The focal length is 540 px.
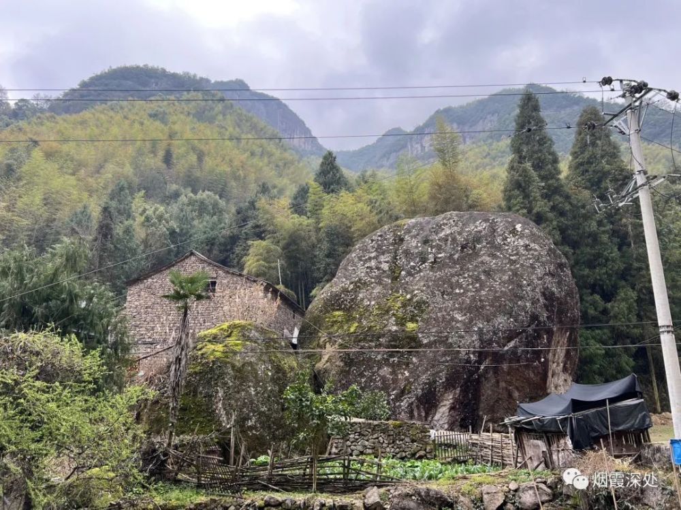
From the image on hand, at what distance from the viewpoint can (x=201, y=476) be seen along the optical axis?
965 cm

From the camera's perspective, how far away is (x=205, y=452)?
10.7m

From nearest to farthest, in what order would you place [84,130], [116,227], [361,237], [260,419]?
[260,419], [361,237], [116,227], [84,130]

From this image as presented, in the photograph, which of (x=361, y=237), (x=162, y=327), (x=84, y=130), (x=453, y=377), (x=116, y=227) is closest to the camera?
(x=453, y=377)

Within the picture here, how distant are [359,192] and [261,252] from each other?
665 cm

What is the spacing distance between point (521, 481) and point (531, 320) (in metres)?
9.13

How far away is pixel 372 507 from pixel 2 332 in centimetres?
1053

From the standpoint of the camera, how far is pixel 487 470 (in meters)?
11.3

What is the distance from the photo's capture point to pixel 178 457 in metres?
9.88

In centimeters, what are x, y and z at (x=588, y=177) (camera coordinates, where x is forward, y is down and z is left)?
(2888, -419, -1330)

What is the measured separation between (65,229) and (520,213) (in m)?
30.6

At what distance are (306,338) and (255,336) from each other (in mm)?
3904

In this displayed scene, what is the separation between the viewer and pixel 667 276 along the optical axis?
1021 inches

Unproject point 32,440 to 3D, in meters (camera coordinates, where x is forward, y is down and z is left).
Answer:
(7.73, 2.67, 4.43)

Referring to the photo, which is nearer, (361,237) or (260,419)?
(260,419)

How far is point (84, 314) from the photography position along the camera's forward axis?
15.7 meters

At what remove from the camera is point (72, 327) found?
15.5 metres

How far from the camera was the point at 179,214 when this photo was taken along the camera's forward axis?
43281 mm

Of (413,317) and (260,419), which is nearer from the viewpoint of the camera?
(260,419)

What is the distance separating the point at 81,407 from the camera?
7969 millimetres

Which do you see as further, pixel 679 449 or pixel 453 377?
pixel 453 377

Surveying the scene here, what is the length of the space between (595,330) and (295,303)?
1377 centimetres

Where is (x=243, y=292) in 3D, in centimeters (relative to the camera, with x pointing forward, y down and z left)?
(2255, 159, 407)
